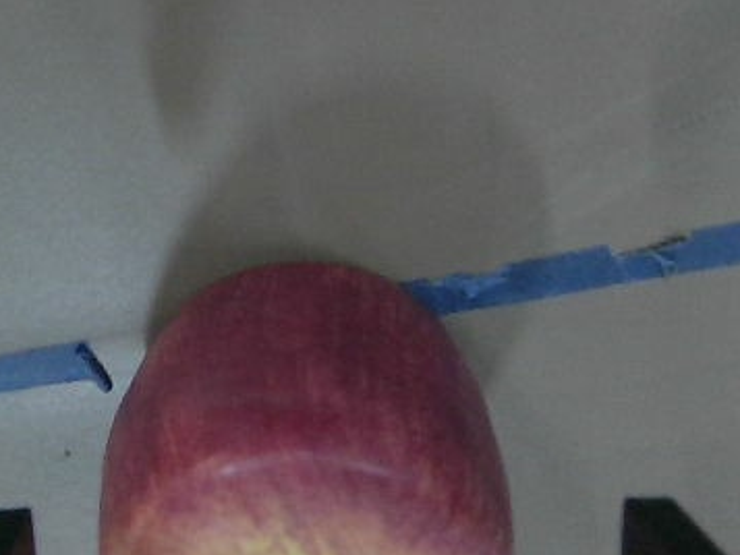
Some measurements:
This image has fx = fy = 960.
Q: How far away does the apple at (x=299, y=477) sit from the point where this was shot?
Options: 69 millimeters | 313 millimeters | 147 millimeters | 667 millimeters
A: 147 millimeters
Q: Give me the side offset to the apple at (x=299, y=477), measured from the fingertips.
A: Left: 4 millimeters.
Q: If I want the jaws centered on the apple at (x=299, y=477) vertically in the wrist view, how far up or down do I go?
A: Up: 13 millimeters.
